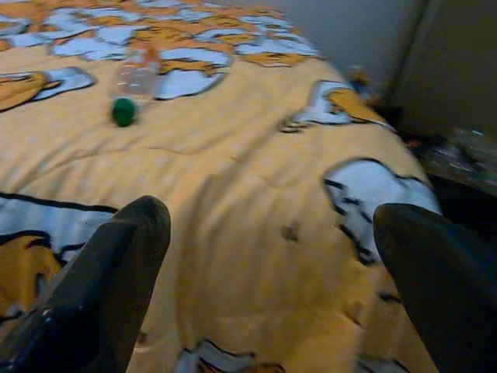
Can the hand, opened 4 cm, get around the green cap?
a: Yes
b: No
a
